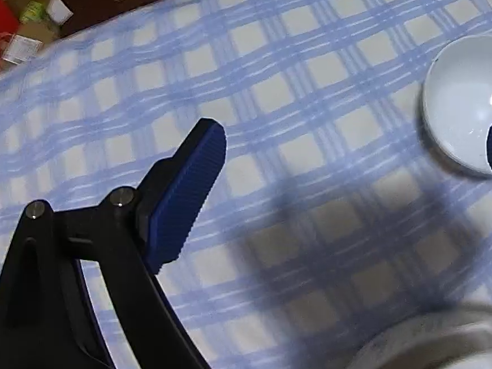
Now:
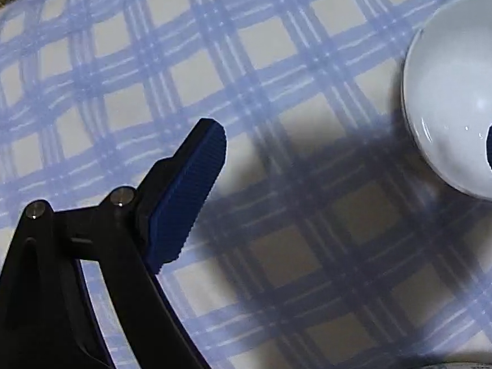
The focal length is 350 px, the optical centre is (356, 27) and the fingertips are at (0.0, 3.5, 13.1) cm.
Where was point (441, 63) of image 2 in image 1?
[451, 83]
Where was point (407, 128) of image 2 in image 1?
[427, 129]
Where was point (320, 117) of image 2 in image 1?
[365, 122]
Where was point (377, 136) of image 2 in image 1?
[406, 136]
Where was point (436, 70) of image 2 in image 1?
[447, 88]
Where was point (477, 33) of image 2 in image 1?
[478, 62]
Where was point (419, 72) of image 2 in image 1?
[435, 89]
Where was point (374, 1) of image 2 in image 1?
[403, 42]
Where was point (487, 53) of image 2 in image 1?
[484, 77]
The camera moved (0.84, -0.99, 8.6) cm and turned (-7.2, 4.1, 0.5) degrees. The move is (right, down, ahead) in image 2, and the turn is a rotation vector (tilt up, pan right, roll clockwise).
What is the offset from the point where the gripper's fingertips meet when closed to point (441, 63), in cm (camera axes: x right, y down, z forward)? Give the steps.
Same point in image 1: (451, 83)
Lens distortion: too large to triangulate
Depth ≈ 19.5 cm
Right of the camera = (x - centre x) × depth / focal length = (441 - 356) × 19.5 / 350 = 4.7 cm
Down from the camera = (y - centre y) × depth / focal length = (63 - 27) × 19.5 / 350 = 2.0 cm
From the fingertips = (right, down, depth) - fingertips = (4.7, 2.0, 19.5) - (0.0, 3.5, 13.1) = (4.7, -1.5, 6.4) cm
Would the fingertips close on that exact spot? no
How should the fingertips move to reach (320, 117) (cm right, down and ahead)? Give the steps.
Same point in image 1: (365, 122)
Lens distortion: small
Without the rotation = (365, 122) rotated by (7.2, -4.1, -0.5) degrees = (341, 76)
Disparity in y = 76 - 117 = -41 px
Pixels from centre = 76 - 27 = 49 px
Depth = (focal length × move down - pixels from centre × move ahead) / disparity = (350 × (-0.99) - 49 × 8.6) / (-41) = (-346.5 - 421.4) / (-41) = -767.9 / (-41) = 18.7 cm
Right of the camera = (x - centre x) × depth / focal length = (320 - 356) × 18.7 / 350 = -1.9 cm
Down from the camera = (y - centre y) × depth / focal length = (117 - 27) × 18.7 / 350 = 4.8 cm
From the fingertips = (right, down, depth) - fingertips = (-1.9, 4.8, 18.7) - (0.0, 3.5, 13.1) = (-1.9, 1.3, 5.6) cm
Would the fingertips close on that exact spot? no
